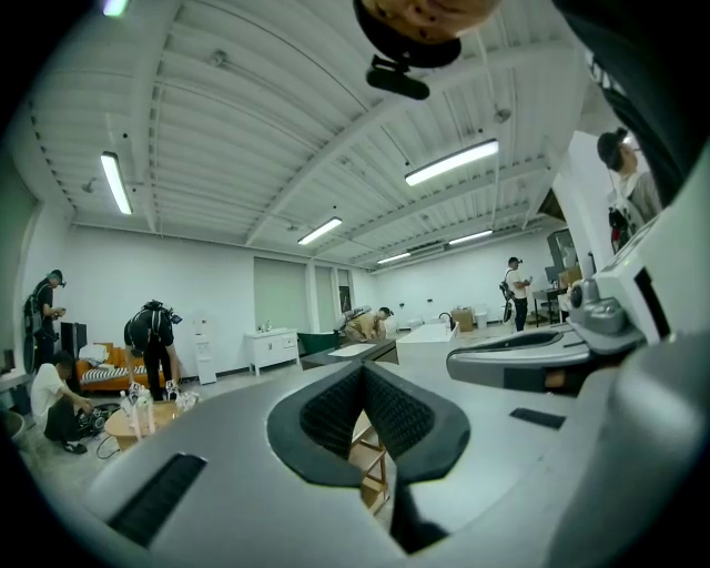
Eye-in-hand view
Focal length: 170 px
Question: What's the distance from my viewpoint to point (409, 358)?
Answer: ~207.8cm

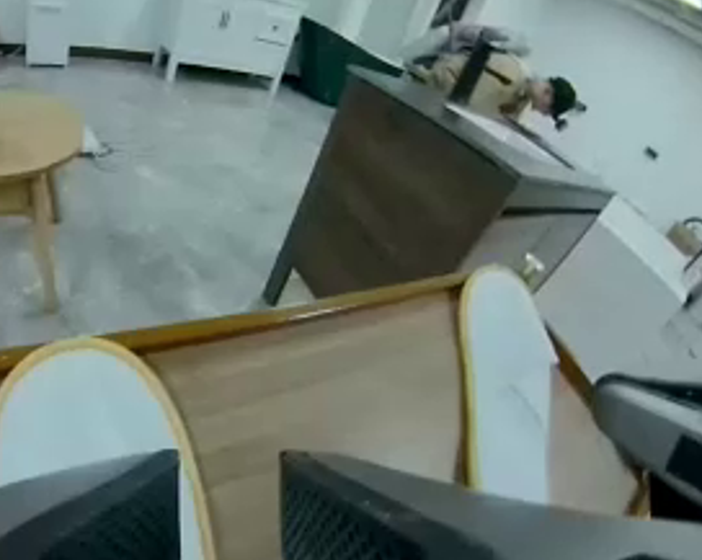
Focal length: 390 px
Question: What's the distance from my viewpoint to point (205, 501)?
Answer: ~17.5cm

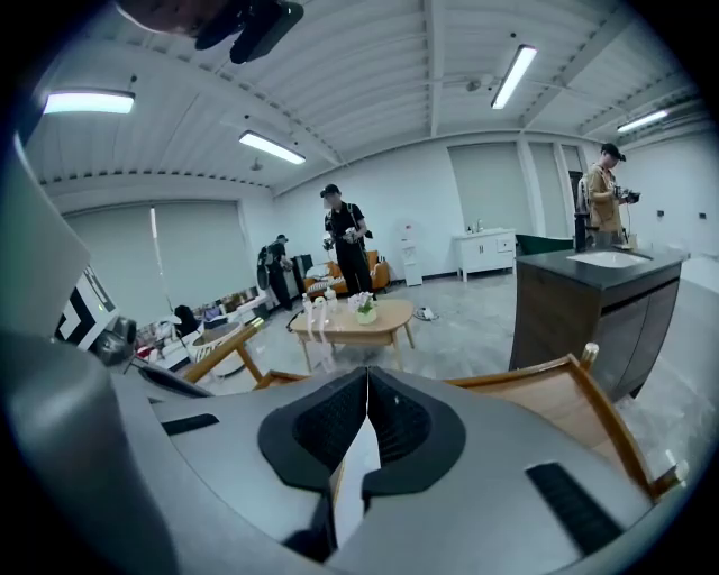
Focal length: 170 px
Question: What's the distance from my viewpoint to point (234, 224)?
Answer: ~292.9cm

